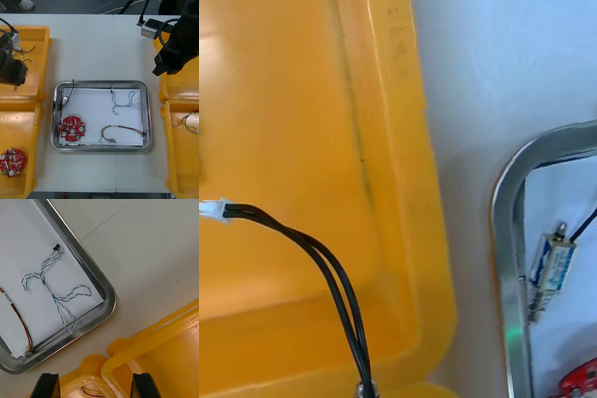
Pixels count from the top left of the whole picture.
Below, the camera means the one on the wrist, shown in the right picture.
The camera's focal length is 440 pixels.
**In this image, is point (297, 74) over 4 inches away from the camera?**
yep

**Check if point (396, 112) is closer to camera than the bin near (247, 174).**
yep

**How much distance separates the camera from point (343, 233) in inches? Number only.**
9.0

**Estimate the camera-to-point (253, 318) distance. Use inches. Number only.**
8.7

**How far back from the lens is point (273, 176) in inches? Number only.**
8.6

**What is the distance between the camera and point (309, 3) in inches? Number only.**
8.1

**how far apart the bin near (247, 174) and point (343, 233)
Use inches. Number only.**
2.2

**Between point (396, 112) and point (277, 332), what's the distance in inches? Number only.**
4.7

